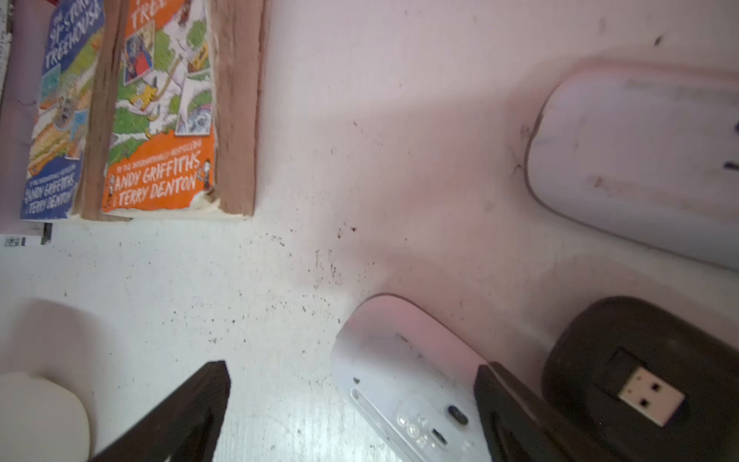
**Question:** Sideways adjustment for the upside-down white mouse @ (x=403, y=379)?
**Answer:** Something like 19 millimeters to the right.

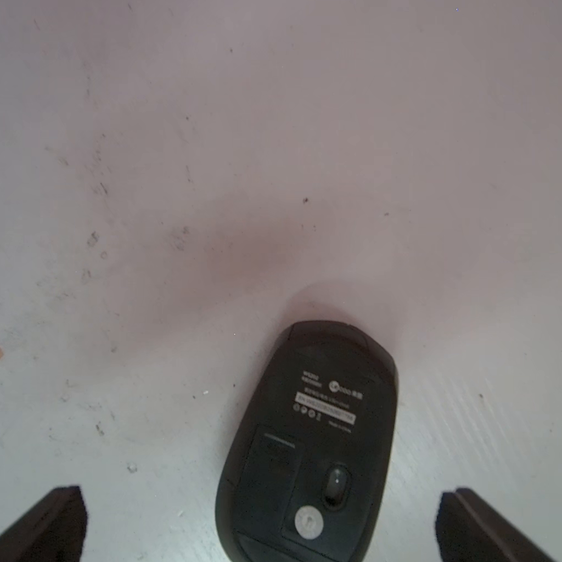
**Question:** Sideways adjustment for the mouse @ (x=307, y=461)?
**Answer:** Something like 14 millimeters to the right.

